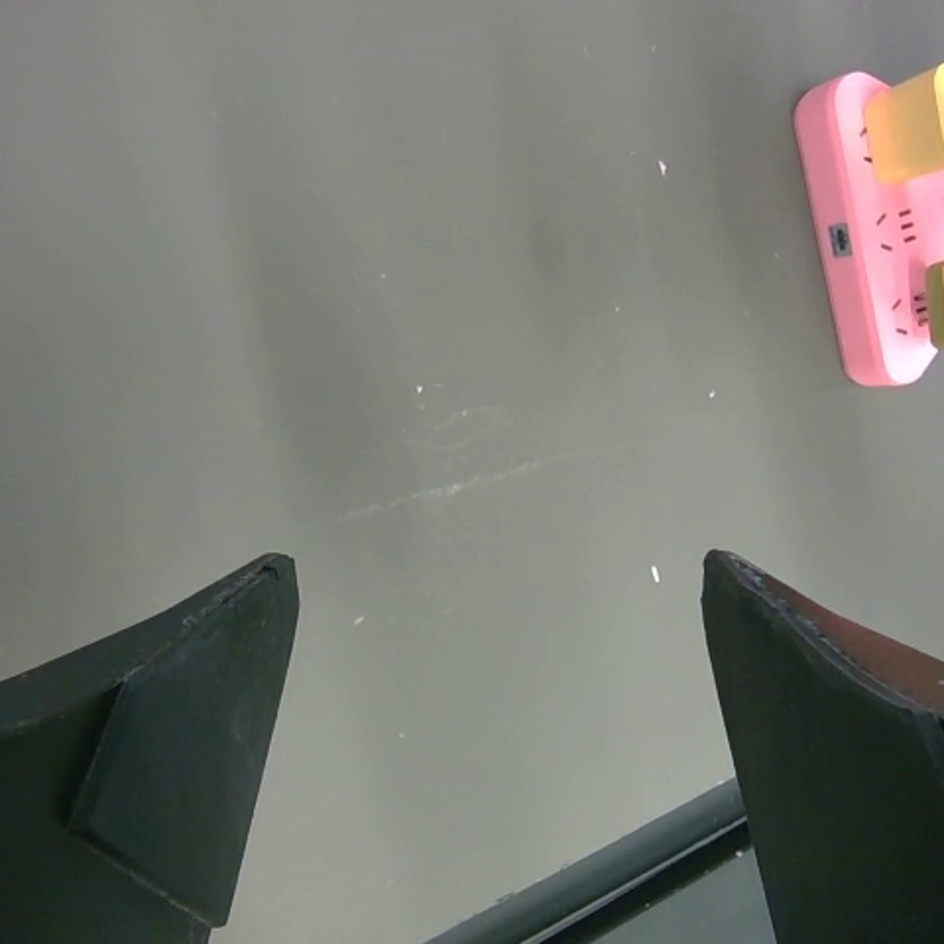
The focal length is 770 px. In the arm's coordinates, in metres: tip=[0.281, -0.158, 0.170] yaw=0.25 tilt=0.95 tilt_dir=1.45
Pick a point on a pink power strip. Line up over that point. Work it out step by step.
Pink power strip: at (882, 235)
Going straight down, the gripper lands at: (316, 521)
Error right in the picture ≈ 0.259 m
Error up in the picture ≈ 0.130 m
Picture right, in the arm's axes = (cos(yaw), sin(yaw)) = (cos(0.25), sin(0.25)) = (0.969, 0.247)
Picture up, in the arm's axes = (-sin(yaw), cos(yaw)) = (-0.247, 0.969)
Move = error right × picture right + error up × picture up = 0.259 × (0.969, 0.247) + 0.130 × (-0.247, 0.969) = (0.219, 0.190) m
Target = tip + move = (0.281, -0.158) + (0.219, 0.190) = (0.500, 0.032) m
Distance to move = √(0.219² + 0.190²) = 0.290 m
Lined up already (within 0.02 m)? 0.290 ≥ 0.02, so no
